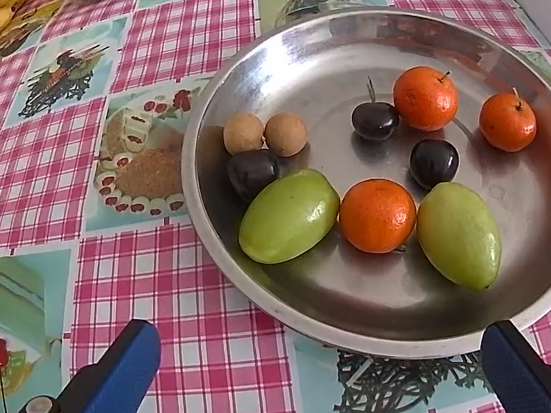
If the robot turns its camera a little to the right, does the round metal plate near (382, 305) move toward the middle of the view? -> yes
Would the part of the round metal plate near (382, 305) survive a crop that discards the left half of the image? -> yes
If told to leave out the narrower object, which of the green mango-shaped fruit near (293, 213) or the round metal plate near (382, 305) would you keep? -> the round metal plate
